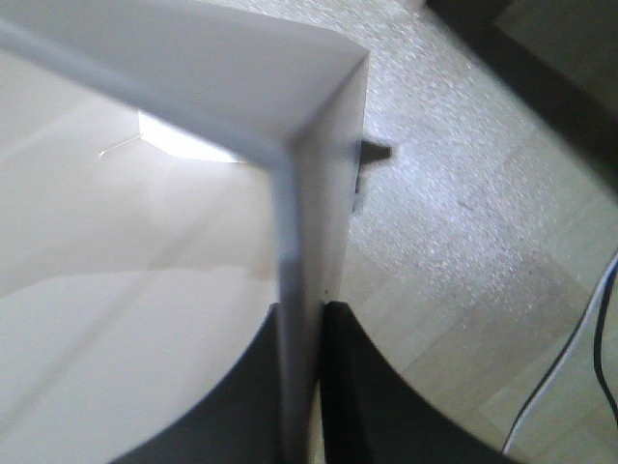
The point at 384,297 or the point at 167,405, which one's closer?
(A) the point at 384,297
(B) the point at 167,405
(B) the point at 167,405

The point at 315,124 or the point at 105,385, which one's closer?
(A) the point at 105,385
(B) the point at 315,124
(B) the point at 315,124

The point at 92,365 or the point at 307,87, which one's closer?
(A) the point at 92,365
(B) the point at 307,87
(B) the point at 307,87

